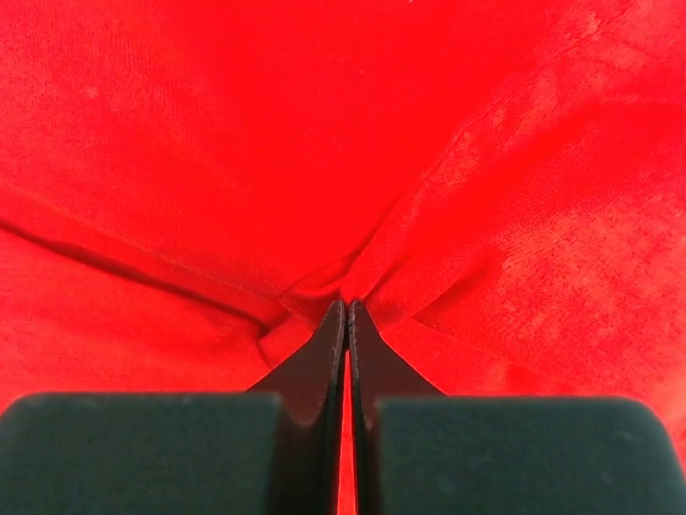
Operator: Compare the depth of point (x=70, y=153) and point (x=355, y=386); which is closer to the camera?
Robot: point (x=355, y=386)
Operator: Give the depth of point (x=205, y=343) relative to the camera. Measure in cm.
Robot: 17.6 cm
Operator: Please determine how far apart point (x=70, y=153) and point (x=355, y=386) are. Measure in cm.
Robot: 11.7 cm
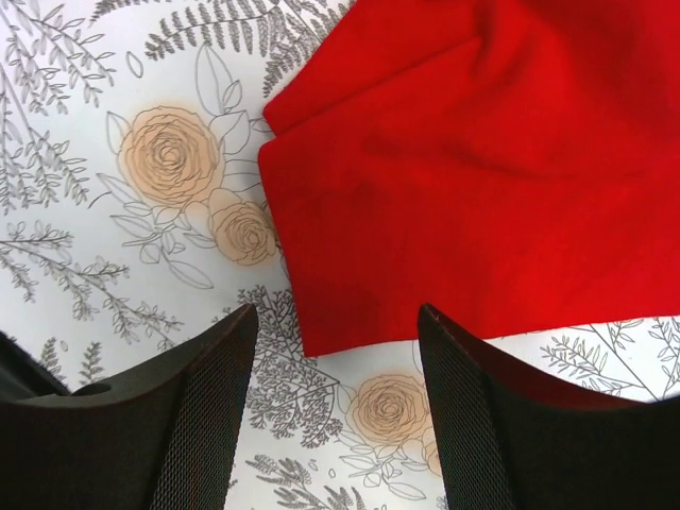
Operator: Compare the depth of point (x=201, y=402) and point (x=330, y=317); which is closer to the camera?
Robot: point (x=201, y=402)
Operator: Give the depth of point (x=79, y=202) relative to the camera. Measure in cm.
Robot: 16.9 cm
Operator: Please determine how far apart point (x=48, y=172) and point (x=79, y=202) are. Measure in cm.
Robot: 1.6 cm
